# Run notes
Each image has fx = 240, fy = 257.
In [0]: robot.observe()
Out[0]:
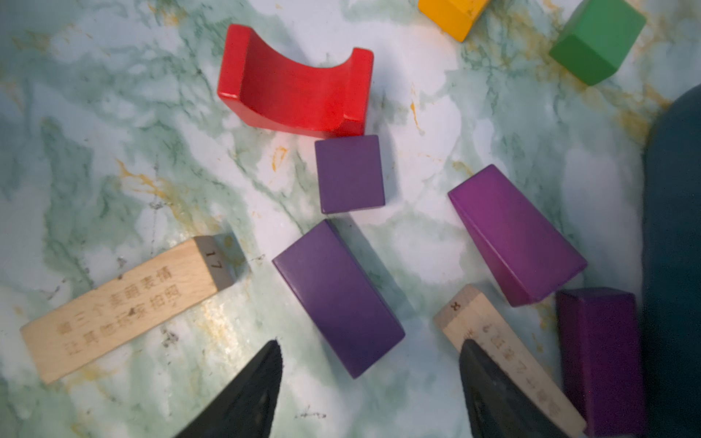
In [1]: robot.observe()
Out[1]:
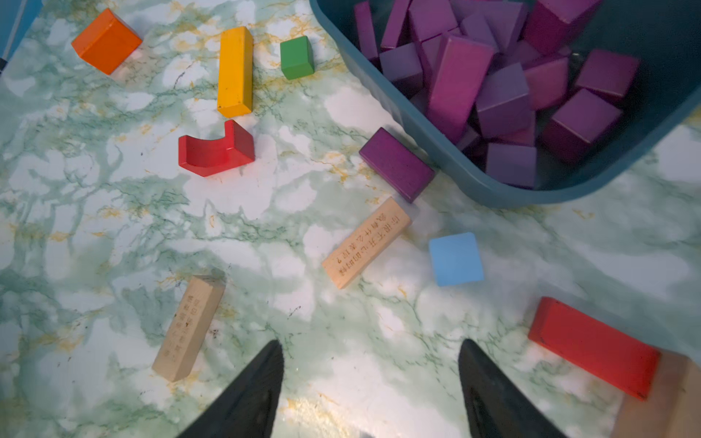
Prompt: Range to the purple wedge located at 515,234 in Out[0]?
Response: Somewhere near 0.116 metres.

